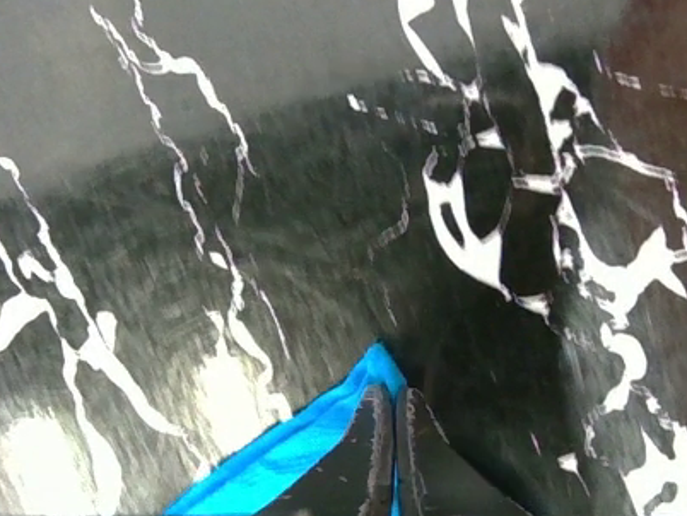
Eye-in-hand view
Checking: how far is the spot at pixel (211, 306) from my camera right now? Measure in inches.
6.1

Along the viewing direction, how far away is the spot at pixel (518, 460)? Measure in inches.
5.8

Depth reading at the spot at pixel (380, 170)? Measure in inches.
5.7

